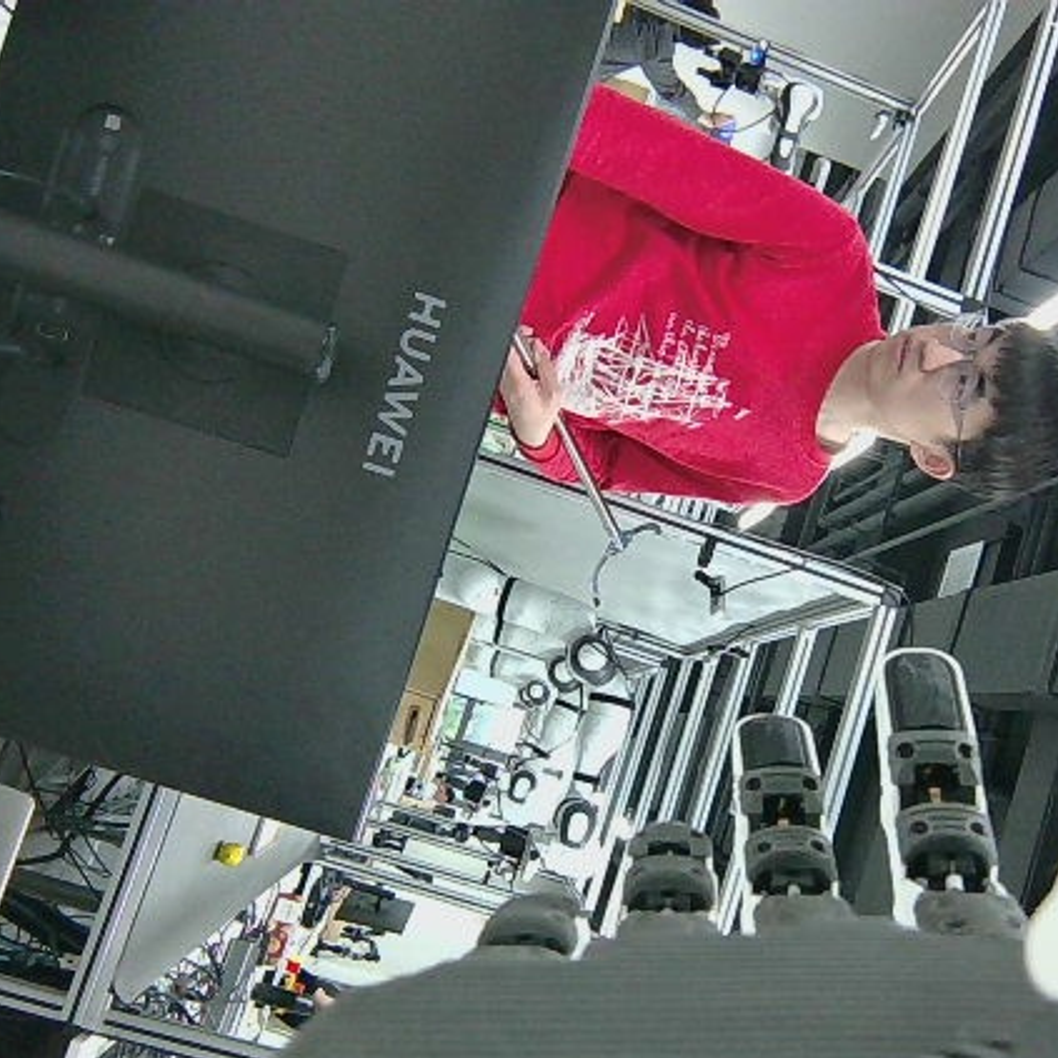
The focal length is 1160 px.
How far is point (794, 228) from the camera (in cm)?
149.2
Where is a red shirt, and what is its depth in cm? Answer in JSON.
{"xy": [699, 301], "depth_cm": 153.3}
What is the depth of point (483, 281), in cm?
66.3
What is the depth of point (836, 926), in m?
0.114
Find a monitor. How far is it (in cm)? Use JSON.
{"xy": [161, 564], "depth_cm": 65.9}
